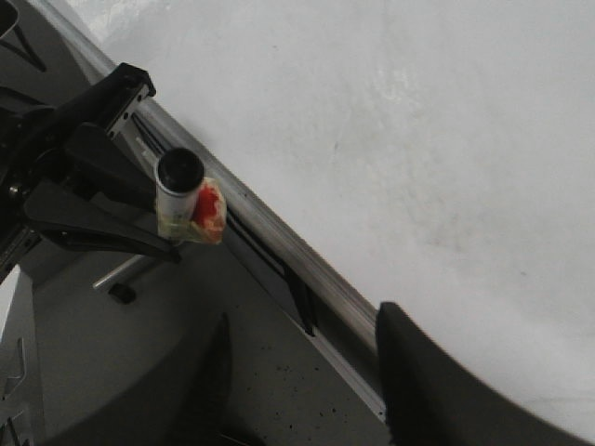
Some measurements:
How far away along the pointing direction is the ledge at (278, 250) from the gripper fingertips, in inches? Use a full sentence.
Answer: Counting only the direction the gripper points, the ledge at (278, 250) is ahead of the jaw tips by 7 inches.
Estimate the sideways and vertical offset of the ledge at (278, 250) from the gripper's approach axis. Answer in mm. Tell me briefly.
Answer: Go 13 millimetres left and 57 millimetres down.
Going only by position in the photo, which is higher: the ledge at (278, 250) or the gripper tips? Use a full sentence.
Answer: The ledge at (278, 250) is higher in the photo.
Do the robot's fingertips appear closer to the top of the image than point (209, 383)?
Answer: Yes.
